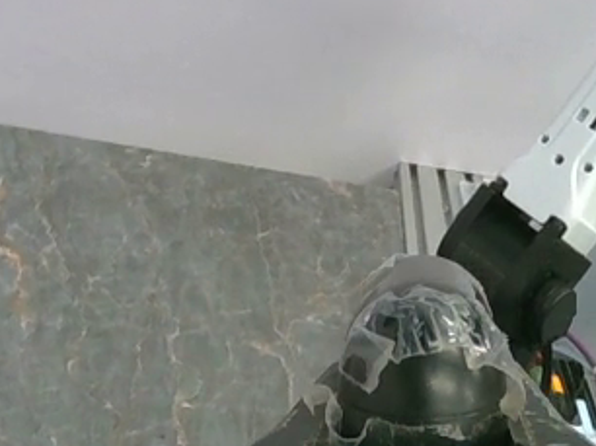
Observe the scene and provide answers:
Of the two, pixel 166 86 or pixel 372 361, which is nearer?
pixel 372 361

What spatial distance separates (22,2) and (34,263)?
0.854ft

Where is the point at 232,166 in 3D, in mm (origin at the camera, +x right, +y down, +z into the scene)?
(-57, -51, 739)

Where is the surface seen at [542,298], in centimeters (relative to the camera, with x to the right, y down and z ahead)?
(14.4, 4.4, 43.2)

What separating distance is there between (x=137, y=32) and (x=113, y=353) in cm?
32.8

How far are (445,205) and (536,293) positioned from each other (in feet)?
0.995

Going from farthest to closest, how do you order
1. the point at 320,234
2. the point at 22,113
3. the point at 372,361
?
the point at 22,113 → the point at 320,234 → the point at 372,361

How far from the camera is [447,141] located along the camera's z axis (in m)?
0.777

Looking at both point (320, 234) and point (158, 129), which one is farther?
point (158, 129)

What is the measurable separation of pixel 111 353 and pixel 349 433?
43.1 centimetres

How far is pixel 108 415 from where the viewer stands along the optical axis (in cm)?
47.8

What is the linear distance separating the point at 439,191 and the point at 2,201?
38.3 centimetres

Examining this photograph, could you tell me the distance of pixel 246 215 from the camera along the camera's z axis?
676mm

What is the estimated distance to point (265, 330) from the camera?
22.01 inches

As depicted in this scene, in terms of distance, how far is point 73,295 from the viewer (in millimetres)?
564

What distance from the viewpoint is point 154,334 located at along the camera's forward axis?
542 millimetres

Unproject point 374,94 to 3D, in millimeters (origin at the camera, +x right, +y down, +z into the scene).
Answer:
(76, -124, 750)

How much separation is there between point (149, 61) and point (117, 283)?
0.249m

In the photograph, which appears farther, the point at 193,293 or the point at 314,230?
the point at 314,230

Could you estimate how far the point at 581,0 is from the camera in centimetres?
69.3

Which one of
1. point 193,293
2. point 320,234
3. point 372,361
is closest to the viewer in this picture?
point 372,361

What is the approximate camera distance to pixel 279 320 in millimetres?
569

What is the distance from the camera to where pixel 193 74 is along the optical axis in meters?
0.745
